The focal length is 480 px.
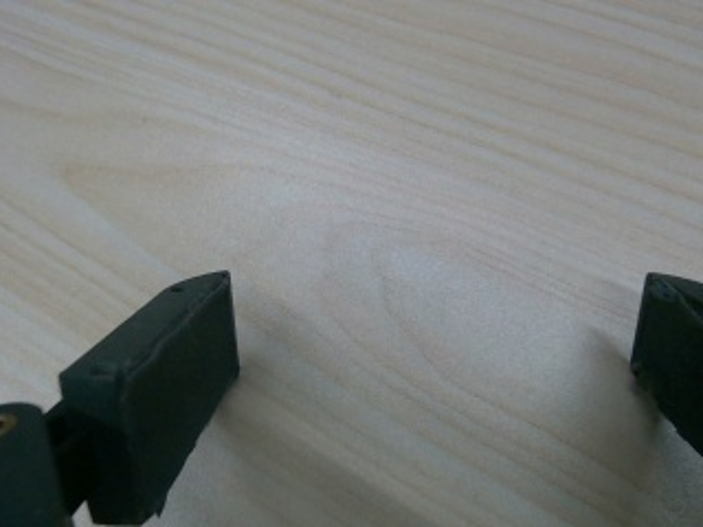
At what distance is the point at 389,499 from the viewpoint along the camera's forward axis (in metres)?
0.09

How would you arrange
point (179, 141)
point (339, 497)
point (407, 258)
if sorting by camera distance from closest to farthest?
point (339, 497) < point (407, 258) < point (179, 141)

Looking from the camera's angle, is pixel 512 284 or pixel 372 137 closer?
pixel 512 284

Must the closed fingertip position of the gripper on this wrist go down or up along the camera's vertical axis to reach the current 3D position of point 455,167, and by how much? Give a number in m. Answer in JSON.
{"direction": "up", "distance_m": 0.032}

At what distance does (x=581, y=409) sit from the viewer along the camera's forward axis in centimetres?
9.2

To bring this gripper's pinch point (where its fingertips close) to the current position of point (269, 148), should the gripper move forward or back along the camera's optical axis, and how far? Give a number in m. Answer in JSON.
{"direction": "forward", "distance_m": 0.020}

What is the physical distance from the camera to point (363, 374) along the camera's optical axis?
0.328ft

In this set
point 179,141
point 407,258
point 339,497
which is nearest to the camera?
point 339,497

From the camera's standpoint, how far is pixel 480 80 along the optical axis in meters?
0.14

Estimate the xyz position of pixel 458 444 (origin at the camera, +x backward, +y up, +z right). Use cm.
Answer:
(-9.1, -3.5, 2.1)

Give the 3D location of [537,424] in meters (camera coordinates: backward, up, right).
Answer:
(-0.092, -0.032, 0.037)

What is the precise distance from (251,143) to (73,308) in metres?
0.06

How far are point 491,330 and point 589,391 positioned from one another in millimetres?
23

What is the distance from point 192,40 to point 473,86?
0.09 metres

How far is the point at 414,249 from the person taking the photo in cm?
11.3

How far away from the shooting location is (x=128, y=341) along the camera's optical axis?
0.07 m

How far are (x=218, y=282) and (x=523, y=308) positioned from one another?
0.212 feet

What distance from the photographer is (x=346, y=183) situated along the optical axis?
12.4 centimetres

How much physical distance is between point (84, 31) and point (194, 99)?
52mm

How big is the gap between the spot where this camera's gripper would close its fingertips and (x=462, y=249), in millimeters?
13

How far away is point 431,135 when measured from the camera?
0.13 meters

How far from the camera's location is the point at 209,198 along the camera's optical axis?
0.12 m

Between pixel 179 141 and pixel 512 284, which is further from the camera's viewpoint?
pixel 179 141

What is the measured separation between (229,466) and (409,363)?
0.132 ft

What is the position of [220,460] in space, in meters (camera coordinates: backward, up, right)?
(-0.094, -0.038, -0.025)

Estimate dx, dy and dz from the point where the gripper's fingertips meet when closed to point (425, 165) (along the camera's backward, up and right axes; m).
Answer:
(-0.014, 0.032, 0.001)
